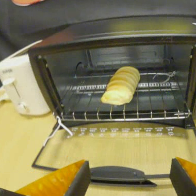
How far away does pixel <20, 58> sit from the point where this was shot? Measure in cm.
approximately 31.9 cm

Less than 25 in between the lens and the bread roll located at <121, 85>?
yes

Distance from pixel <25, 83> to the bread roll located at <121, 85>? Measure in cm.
approximately 20.0 cm

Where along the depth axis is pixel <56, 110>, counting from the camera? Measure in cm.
approximately 30.5 cm

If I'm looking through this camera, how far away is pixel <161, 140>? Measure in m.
approximately 0.257 m

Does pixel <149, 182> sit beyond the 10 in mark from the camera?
no

